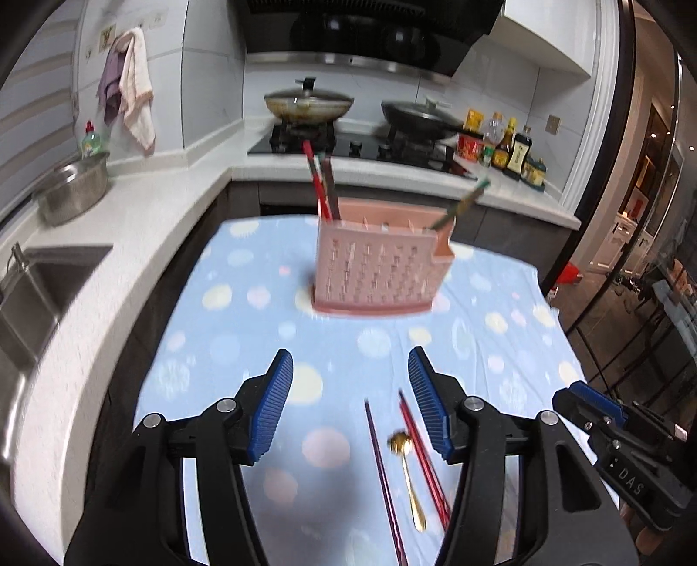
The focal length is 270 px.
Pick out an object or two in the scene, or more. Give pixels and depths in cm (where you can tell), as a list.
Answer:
- dark floor (610,314)
- pink perforated utensil holder (374,265): 32.2 cm
- white counter (144,209): 42.5 cm
- purple chopstick (382,475): 22.1 cm
- gold spoon (407,474): 22.3 cm
- blue dotted tablecloth (244,330): 33.1 cm

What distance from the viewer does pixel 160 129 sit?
0.516 m

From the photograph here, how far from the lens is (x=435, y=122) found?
0.745 meters

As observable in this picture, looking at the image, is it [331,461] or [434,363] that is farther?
[434,363]

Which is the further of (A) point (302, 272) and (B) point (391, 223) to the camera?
(A) point (302, 272)

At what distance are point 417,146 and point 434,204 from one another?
309mm

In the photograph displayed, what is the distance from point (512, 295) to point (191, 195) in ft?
2.301

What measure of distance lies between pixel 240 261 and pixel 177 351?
0.193 m

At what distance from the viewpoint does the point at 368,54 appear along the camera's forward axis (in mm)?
794

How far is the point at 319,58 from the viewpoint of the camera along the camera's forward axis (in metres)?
0.810

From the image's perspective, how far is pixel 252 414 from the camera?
74mm

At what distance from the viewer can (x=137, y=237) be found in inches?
13.99

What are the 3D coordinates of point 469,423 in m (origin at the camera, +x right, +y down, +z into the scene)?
(0.037, 0.044, 0.069)

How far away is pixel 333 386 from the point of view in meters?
0.295

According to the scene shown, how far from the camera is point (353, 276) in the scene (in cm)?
33.2

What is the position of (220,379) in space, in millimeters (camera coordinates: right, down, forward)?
(-151, 113, 275)

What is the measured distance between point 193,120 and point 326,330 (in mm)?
720

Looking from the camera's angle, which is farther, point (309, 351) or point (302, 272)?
point (302, 272)
